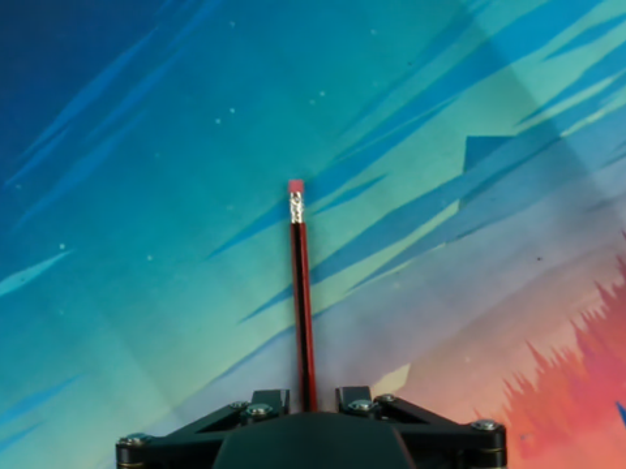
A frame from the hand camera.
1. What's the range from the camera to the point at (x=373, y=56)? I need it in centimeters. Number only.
27.2
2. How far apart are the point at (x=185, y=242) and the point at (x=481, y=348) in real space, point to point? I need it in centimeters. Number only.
14.8
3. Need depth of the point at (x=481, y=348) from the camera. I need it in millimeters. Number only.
274
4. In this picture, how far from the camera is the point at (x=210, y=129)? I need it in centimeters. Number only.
27.9
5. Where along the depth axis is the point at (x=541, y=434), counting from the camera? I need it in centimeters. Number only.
27.3
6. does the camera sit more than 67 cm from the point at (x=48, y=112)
No.
